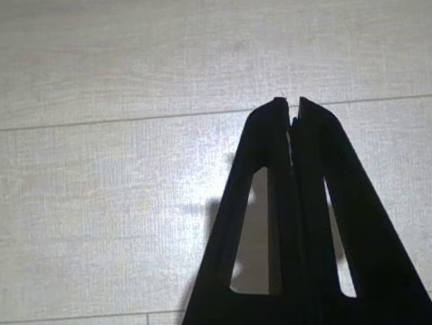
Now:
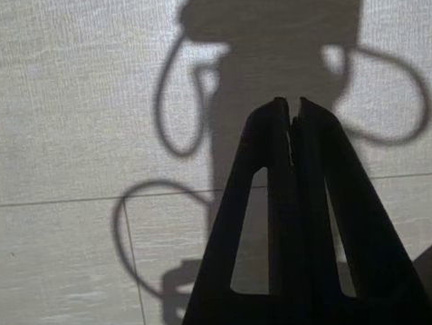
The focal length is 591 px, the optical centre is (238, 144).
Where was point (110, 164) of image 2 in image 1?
[139, 282]
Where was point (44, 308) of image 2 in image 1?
out of view
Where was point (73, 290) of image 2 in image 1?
out of view
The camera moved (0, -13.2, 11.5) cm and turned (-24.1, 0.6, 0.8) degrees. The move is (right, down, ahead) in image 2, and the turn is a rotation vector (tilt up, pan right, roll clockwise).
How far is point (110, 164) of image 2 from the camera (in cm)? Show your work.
Match in image 1: (139, 282)
Lens distortion: small
Corrected for the turn = (139, 282) rotated by (24.1, -0.6, -0.8) degrees = (134, 31)
Shift in y = 31 − 164 = -133 px
Pixels from centre = 31 − 144 = -113 px
Depth = (focal length × move down − pixels from centre × move ahead) / shift = (591 × (-13.2) − (-113) × 11.5) / (-133) = (-7801.2 − (-1299.5)) / (-133) = -6501.7 / (-133) = 48.9 cm
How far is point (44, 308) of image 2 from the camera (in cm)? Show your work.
Match in image 1: out of view, so can't triangulate
Estimated depth ≈ 54.0 cm
